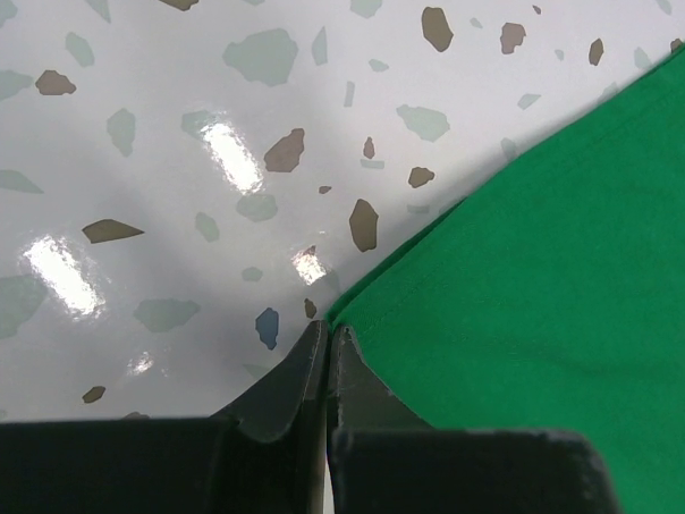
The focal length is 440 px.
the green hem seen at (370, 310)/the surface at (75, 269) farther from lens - the green hem seen at (370, 310)
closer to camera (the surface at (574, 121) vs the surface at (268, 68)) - the surface at (268, 68)
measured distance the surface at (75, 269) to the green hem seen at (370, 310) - 4 inches
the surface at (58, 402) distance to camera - 6 inches
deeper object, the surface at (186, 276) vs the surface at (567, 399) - the surface at (567, 399)
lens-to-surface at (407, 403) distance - 7 inches
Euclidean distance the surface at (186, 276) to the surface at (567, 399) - 7 inches
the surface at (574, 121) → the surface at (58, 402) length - 10 inches
